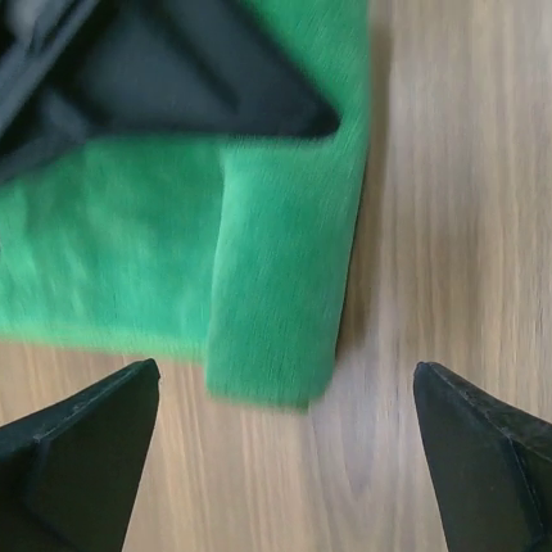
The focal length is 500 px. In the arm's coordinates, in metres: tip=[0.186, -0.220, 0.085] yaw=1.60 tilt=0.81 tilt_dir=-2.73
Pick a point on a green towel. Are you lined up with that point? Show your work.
Green towel: pixel (111, 256)
Spot straight below the gripper: (328, 344)
Gap right in the picture ≈ -0.122 m
Gap up in the picture ≈ 0.032 m
Picture right, in the arm's axes = (cos(yaw), sin(yaw)) = (cos(1.60), sin(1.60)) = (-0.029, 1.000)
Picture up, in the arm's axes = (-sin(yaw), cos(yaw)) = (-1.000, -0.029)
Move = gap right × picture right + gap up × picture up = -0.122 × (-0.029, 1.000) + 0.032 × (-1.000, -0.029) = (-0.028, -0.123) m
Target = tip + move = (0.186, -0.220) + (-0.028, -0.123) = (0.158, -0.343) m
Length of the move = √((-0.028)² + (-0.123)²) = 0.126 m
Lined up (within 0.02 m)? 0.126 ≥ 0.02, so no
